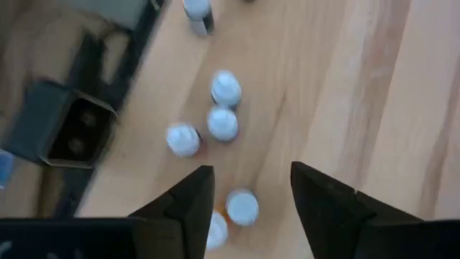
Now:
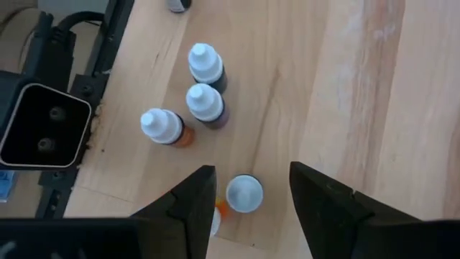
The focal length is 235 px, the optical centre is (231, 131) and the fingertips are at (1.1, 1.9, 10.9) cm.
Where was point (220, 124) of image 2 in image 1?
[231, 139]
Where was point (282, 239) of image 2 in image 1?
[277, 244]
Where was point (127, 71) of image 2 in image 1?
[149, 84]
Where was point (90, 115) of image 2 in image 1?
[110, 120]
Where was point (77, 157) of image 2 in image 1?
[98, 158]
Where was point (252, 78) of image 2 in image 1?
[262, 101]
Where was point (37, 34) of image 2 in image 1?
[80, 54]
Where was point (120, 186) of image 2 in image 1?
[133, 188]
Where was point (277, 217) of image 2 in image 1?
[275, 225]
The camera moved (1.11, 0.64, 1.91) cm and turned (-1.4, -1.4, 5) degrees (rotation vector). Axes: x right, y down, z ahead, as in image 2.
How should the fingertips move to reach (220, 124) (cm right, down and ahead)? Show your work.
Match in image 1: (231, 139)
Lens distortion: small
Without the rotation = (231, 139) rotated by (1.4, 1.4, -5) degrees = (237, 133)
Shift in x = 237 − 220 = 17 px
Pixels from centre = 237 − 231 = 6 px
Depth = (focal length × move right − pixels from centre × move ahead) / shift = (235 × 1.11 − 6 × 1.91) / 17 = (260.85 − 11.46) / 17 = 249.39 / 17 = 14.7 cm
Right of the camera = (x − centre x) × depth / focal length = (220 − 231) × 14.7 / 235 = -0.7 cm
Down from the camera = (y − centre y) × depth / focal length = (124 − 131) × 14.7 / 235 = -0.4 cm
From the fingertips = (right, down, depth) − fingertips = (-0.7, -0.4, 14.7) − (1.1, 1.9, 10.9) = (-1.8, -2.3, 3.8) cm
Between the fingers? no
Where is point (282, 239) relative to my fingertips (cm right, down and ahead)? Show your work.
Match in image 1: (277, 244)
Lens distortion: small
Without the rotation = (277, 244) rotated by (1.4, 1.4, -5) degrees = (292, 233)
Shift in x = 292 − 282 = 10 px
Pixels from centre = 292 − 231 = 61 px
Depth = (focal length × move right − pixels from centre × move ahead) / shift = (235 × 1.11 − 61 × 1.91) / 10 = (260.85 − 116.51) / 10 = 144.34 / 10 = 14.4 cm
Right of the camera = (x − centre x) × depth / focal length = (282 − 231) × 14.4 / 235 = 3.1 cm
Down from the camera = (y − centre y) × depth / focal length = (239 − 131) × 14.4 / 235 = 6.6 cm
From the fingertips = (right, down, depth) − fingertips = (3.1, 6.6, 14.4) − (1.1, 1.9, 10.9) = (2.0, 4.7, 3.5) cm
Between the fingers? no
